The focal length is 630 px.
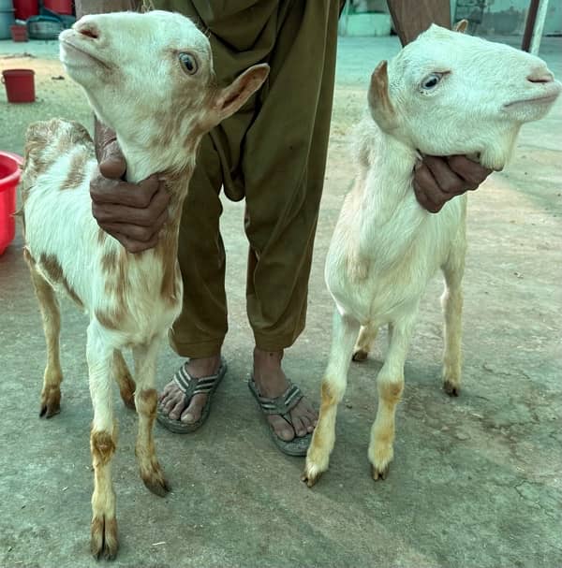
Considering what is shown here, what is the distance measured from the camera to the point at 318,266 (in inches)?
137

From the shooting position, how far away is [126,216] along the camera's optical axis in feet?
4.89

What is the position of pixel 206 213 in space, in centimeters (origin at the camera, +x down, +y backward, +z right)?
(-24, -216, -25)

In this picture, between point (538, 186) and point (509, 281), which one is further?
point (538, 186)

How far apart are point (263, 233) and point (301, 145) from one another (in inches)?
13.7

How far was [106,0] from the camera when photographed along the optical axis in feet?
5.46

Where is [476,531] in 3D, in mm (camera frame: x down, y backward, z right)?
(742, -1904, 586)

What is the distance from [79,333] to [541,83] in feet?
6.84

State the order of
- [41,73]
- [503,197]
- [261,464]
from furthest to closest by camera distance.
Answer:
1. [41,73]
2. [503,197]
3. [261,464]

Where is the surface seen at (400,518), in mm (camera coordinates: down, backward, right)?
(716, -1933, 364)

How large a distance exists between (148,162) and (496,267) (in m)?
2.57

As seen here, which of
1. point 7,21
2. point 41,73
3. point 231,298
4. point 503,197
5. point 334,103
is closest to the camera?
point 231,298

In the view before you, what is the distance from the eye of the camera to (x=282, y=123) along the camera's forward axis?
2002mm

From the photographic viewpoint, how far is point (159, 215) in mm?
1536

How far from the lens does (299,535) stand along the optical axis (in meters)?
1.85

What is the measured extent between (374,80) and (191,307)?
1.12 metres

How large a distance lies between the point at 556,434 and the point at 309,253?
112cm

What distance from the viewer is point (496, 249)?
148 inches

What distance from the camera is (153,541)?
5.94 ft

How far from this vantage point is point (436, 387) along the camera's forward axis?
2570 mm

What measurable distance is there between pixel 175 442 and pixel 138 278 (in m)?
0.78

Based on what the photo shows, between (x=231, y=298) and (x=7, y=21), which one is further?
(x=7, y=21)

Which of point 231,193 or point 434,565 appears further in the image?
point 231,193
